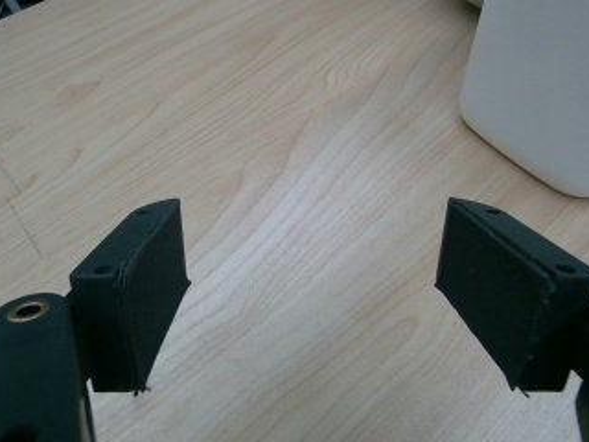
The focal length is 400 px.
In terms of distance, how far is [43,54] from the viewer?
1.130 ft

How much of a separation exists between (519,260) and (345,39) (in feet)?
0.933

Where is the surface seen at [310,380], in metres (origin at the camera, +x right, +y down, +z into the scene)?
(0.007, 0.068, 0.171)

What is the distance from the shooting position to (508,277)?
0.082m

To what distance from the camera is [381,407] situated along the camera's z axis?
164 millimetres

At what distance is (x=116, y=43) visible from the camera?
345 millimetres

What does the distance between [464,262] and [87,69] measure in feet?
1.115

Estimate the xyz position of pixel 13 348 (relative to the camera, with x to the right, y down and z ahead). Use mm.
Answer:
(-42, 19, 59)

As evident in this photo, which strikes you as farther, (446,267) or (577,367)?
(446,267)

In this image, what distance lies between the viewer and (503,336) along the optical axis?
8.4 centimetres

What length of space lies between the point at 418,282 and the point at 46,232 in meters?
0.209

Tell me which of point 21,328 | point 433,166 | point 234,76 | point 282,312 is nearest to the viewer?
point 21,328

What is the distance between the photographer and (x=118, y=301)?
0.233 feet

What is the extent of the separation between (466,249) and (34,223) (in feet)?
0.787

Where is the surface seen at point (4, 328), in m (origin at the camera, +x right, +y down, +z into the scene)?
(-0.047, 0.017, 0.063)

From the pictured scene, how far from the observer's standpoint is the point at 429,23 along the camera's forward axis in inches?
12.72

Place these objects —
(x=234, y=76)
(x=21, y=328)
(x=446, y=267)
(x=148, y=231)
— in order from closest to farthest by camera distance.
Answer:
(x=21, y=328) → (x=148, y=231) → (x=446, y=267) → (x=234, y=76)

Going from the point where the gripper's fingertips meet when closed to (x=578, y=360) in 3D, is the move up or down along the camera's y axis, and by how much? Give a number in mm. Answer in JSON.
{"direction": "down", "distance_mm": 18}

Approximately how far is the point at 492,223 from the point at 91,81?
1.064 feet

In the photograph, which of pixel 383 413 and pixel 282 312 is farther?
pixel 282 312

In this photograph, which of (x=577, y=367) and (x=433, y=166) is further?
(x=433, y=166)

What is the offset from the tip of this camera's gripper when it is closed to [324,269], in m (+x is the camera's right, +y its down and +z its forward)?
(0.009, 0.017, 0.087)

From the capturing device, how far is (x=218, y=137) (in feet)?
0.867

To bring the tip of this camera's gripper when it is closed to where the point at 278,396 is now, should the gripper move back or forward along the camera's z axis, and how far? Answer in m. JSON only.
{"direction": "forward", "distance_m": 0.055}

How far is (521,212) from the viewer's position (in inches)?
8.39

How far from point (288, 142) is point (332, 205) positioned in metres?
0.058

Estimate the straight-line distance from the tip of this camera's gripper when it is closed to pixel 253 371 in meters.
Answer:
0.088
